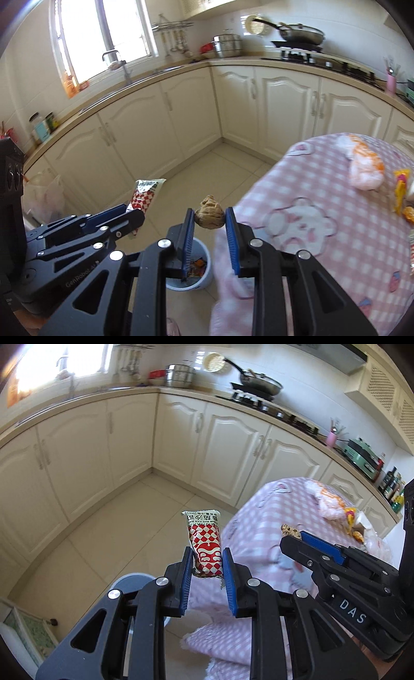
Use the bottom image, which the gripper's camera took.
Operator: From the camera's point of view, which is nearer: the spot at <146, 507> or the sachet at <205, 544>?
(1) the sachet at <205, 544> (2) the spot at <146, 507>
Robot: (1) the sachet at <205, 544>
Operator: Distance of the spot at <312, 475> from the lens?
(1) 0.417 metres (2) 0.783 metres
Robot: (2) 0.783 metres
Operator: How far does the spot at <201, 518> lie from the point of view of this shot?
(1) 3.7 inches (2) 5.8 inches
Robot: (2) 5.8 inches
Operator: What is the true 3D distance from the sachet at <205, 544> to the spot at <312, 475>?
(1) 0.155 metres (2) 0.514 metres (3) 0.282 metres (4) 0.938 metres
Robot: (4) 0.938 metres
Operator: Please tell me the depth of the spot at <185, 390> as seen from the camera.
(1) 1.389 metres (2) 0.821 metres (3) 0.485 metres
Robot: (2) 0.821 metres
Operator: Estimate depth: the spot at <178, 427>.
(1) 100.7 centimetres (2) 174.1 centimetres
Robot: (1) 100.7 centimetres
